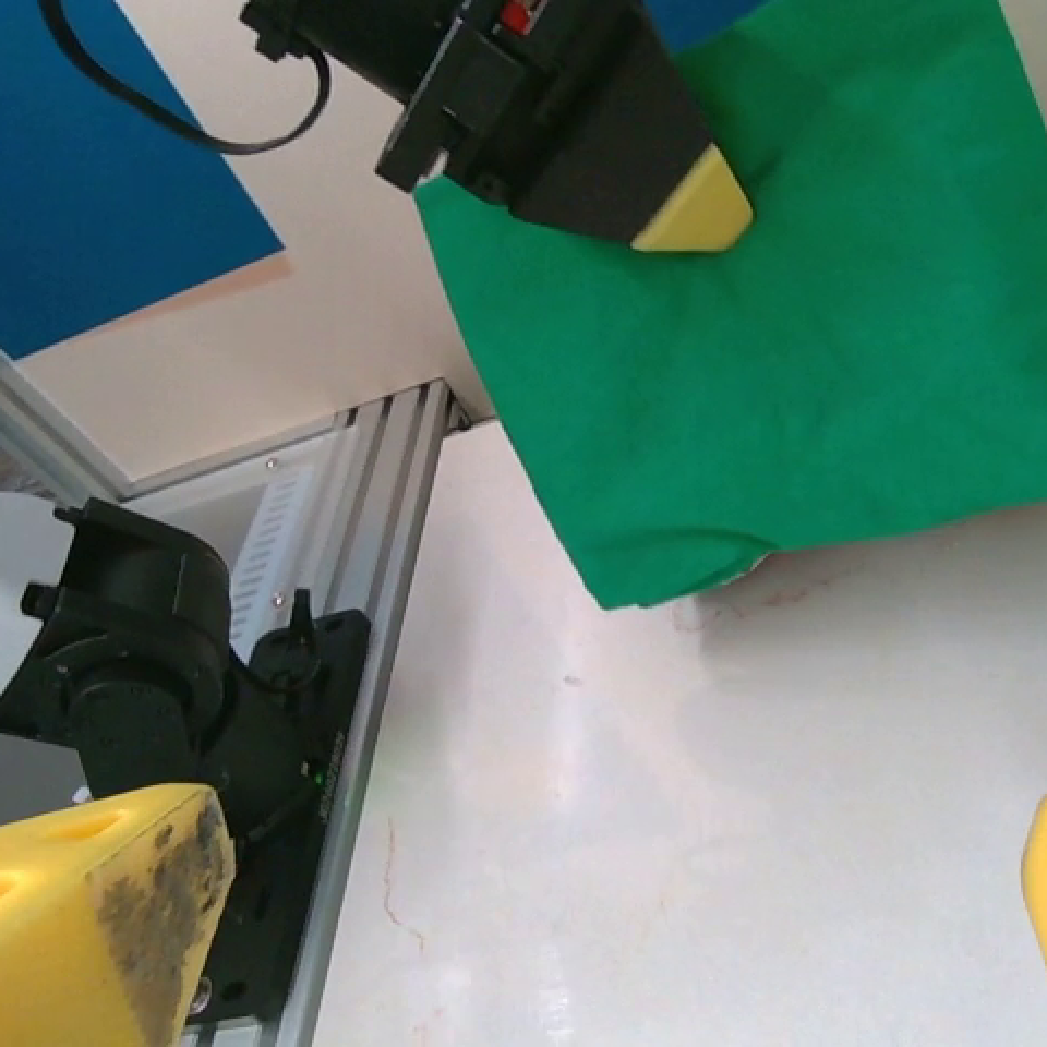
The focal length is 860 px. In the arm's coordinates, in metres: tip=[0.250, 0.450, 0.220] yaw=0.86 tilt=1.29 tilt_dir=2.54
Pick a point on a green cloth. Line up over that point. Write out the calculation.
Green cloth: at (895, 360)
Going straight down, the gripper lands: below the picture
Error right in the picture ≈ 0.058 m
Error up in the picture ≈ 0.172 m
Picture right, in the arm's axes = (cos(yaw), sin(yaw)) = (cos(0.86), sin(0.86)) = (0.652, 0.758)
Picture up, in the arm's axes = (-sin(yaw), cos(yaw)) = (-0.758, 0.652)
Move = error right * picture right + error up * picture up = 0.058 * (0.652, 0.758) + 0.172 * (-0.758, 0.652) = (-0.093, 0.156) m
Goal = tip + move = (0.250, 0.450) + (-0.093, 0.156) = (0.157, 0.606) m
Length of the move = sqrt((-0.093)^2 + 0.156^2) = 0.182 m
Lined up before the move (within 0.02 m)? 0.182 >= 0.02, so no
